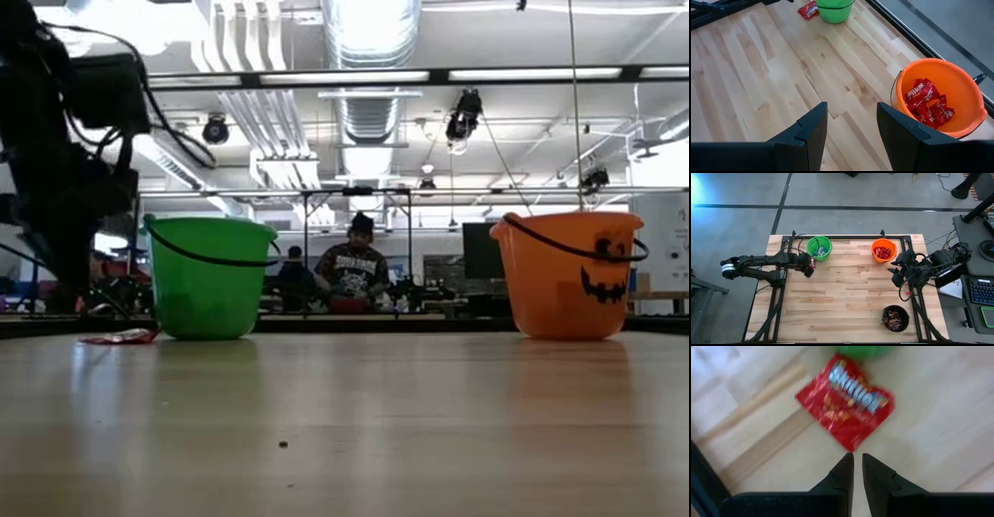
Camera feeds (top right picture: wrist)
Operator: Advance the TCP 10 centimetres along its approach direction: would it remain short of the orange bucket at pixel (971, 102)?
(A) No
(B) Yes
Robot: B
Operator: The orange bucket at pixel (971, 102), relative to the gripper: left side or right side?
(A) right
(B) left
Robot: A
